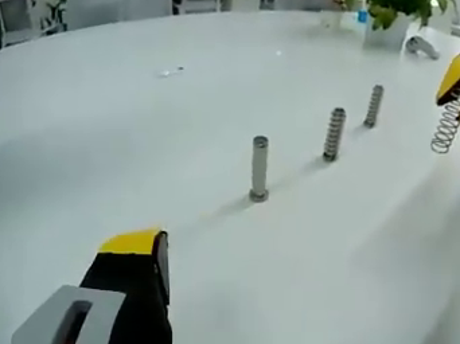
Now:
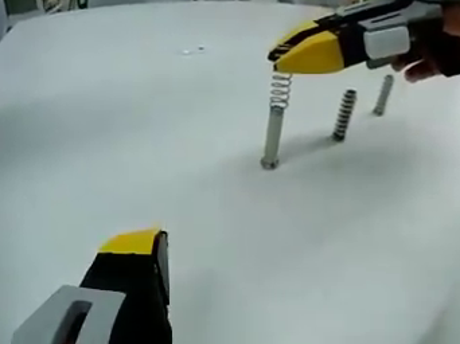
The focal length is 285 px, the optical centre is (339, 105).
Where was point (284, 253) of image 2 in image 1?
[283, 290]
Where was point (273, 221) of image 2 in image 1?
[269, 256]
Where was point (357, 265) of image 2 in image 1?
[359, 295]
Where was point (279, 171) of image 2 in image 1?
[269, 200]
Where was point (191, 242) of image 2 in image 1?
[187, 286]
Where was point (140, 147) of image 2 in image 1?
[126, 184]
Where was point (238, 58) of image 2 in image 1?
[221, 75]
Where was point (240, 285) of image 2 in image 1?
[241, 328]
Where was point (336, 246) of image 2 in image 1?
[336, 278]
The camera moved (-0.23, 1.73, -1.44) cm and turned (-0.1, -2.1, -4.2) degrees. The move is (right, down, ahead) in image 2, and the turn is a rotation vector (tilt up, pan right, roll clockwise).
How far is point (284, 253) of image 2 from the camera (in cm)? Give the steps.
Same point in image 1: (283, 290)
Lens distortion: too large to triangulate
Depth by eye: about 16.7 cm
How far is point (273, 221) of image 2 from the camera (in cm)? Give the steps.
Same point in image 1: (269, 256)
Lens distortion: too large to triangulate
Depth by eye: about 19.0 cm
